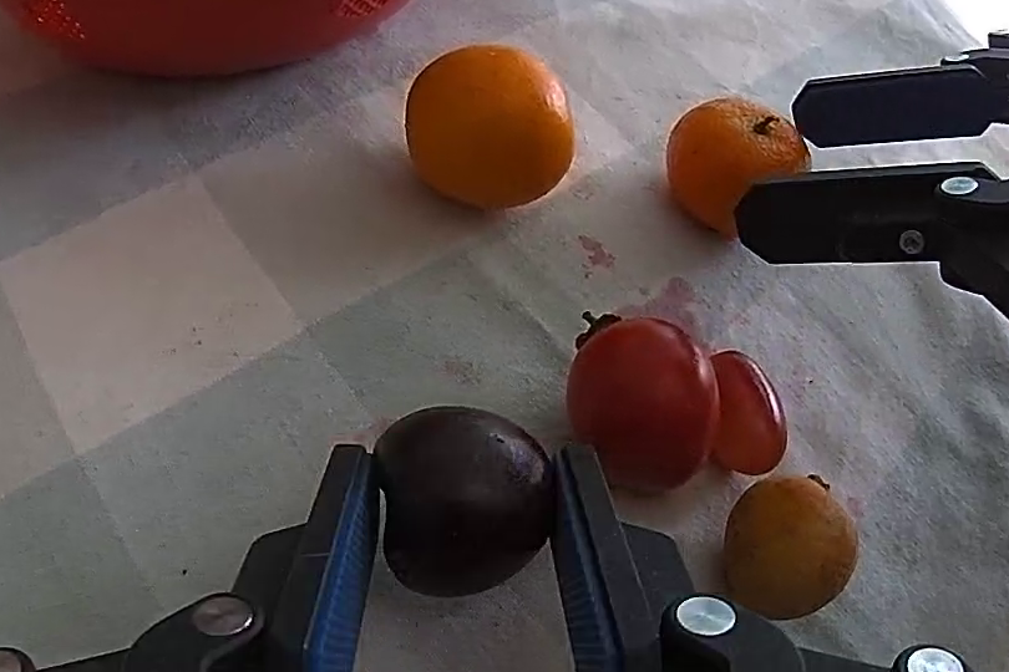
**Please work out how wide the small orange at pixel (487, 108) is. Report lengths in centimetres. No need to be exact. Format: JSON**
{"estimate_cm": 4}

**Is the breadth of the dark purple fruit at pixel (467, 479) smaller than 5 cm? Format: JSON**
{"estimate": true}

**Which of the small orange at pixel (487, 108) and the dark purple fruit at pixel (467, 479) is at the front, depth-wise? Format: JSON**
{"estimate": "dark purple fruit"}

